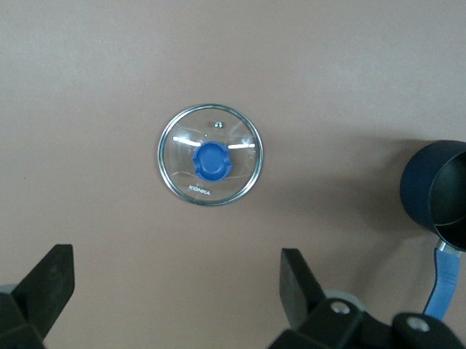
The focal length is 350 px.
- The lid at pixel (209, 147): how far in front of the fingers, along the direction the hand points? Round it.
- 0.37 m
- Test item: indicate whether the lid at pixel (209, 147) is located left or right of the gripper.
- right
